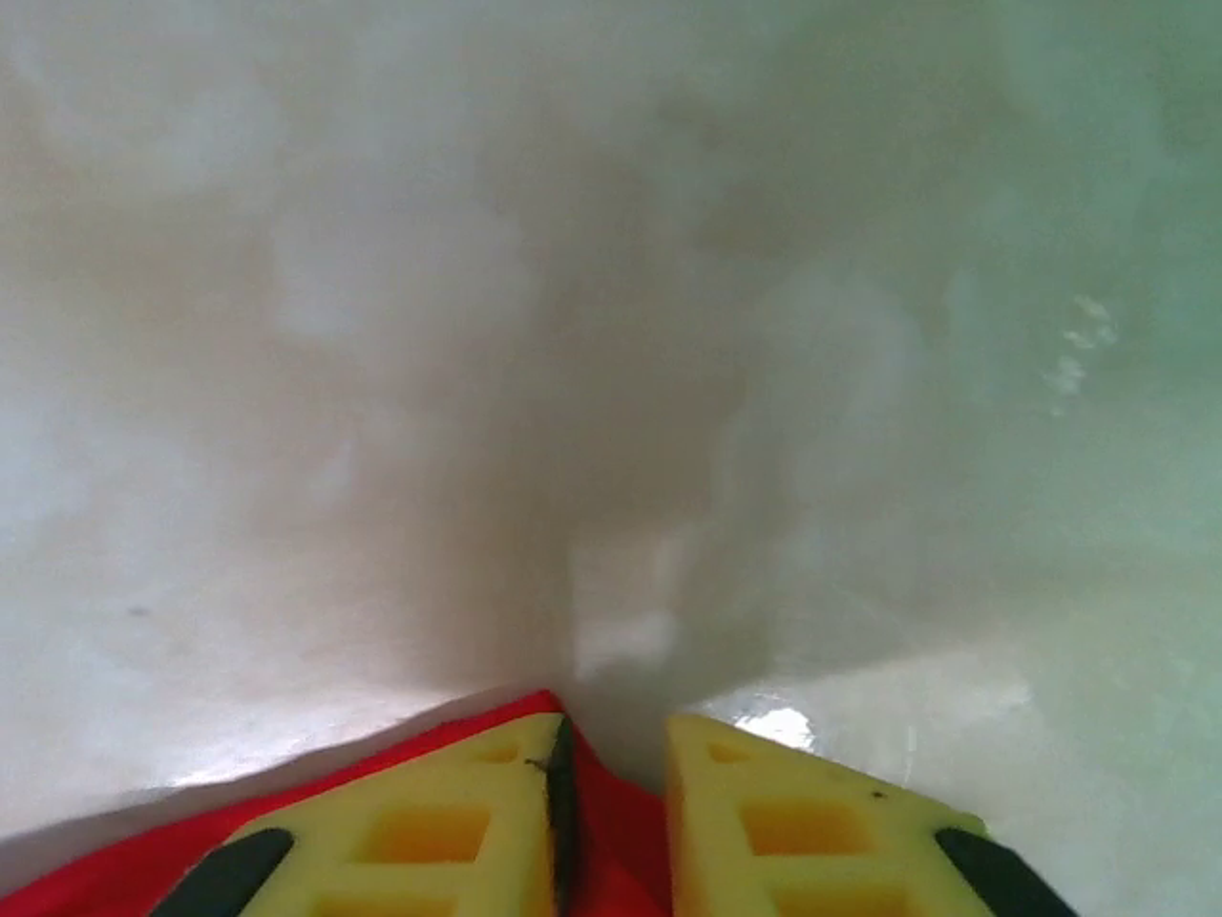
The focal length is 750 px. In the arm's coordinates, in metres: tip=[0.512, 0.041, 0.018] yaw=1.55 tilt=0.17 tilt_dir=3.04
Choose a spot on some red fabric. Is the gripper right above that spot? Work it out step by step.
Red fabric: pixel (121, 879)
Where the gripper would land: (615, 718)
Error right in the picture ≈ -0.066 m
Error up in the picture ≈ -0.020 m
Picture right, in the arm's axes = (cos(yaw), sin(yaw)) = (cos(1.55), sin(1.55)) = (0.021, 1.000)
Picture up, in the arm's axes = (-sin(yaw), cos(yaw)) = (-1.000, 0.021)
Move = error right · picture right + error up · picture up = -0.066 · (0.021, 1.000) + (-0.020) · (-1.000, 0.021) = (0.019, -0.066) m
New position = tip + move = (0.512, 0.041) + (0.019, -0.066) = (0.531, -0.025) m
Length of the move = √(0.019² + (-0.066)²) = 0.069 m
Lined up (within 0.02 m)? 0.069 ≥ 0.02, so no
